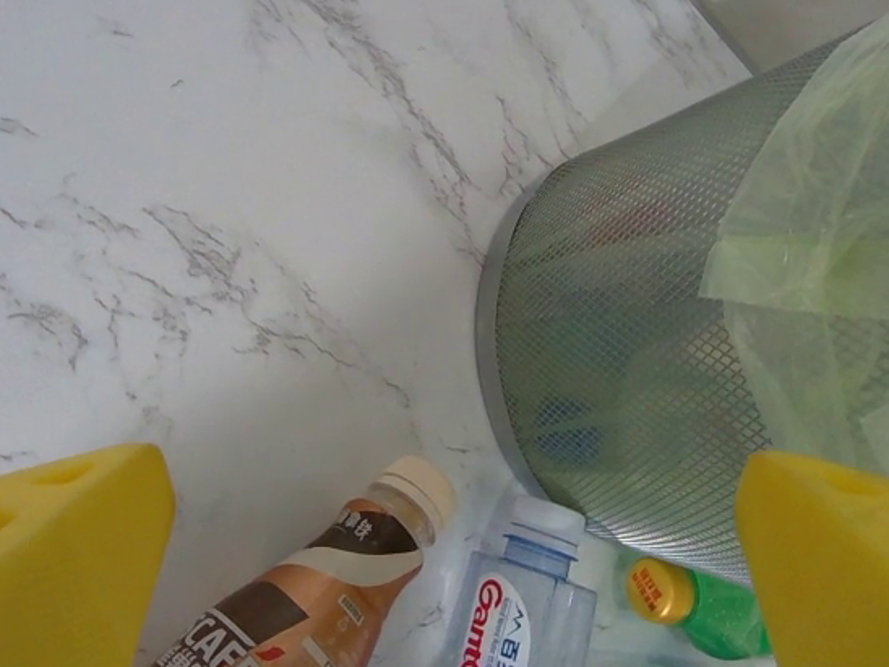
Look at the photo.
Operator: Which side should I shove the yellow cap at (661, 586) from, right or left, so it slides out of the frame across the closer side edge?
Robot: Left
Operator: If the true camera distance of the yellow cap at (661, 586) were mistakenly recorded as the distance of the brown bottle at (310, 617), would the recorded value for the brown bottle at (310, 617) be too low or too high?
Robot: Too high
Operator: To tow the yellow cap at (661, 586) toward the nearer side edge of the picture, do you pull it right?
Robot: Yes
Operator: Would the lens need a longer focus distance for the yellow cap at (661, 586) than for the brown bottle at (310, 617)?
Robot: Yes
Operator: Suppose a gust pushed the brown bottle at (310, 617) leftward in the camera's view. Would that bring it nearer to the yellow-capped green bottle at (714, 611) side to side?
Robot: No
